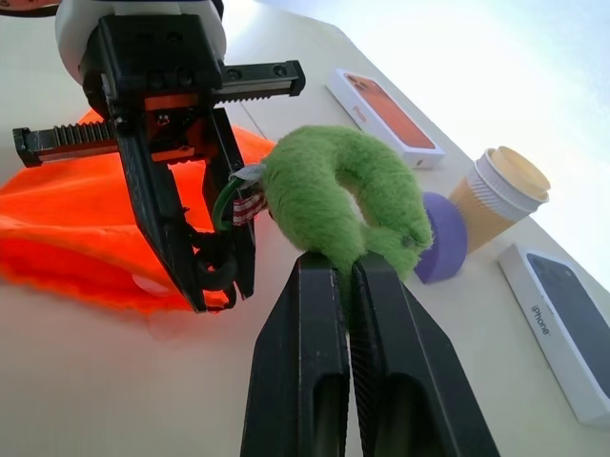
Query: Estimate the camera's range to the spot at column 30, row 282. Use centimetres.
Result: 18.2 centimetres
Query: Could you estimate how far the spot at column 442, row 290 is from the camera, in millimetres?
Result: 348 millimetres
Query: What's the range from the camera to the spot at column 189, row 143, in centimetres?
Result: 16.1 centimetres
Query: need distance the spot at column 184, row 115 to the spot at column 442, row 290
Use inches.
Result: 11.3 inches
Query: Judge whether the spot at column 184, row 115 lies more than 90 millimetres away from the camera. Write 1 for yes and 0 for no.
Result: 1
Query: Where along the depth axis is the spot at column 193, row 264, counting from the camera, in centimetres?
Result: 13.2 centimetres
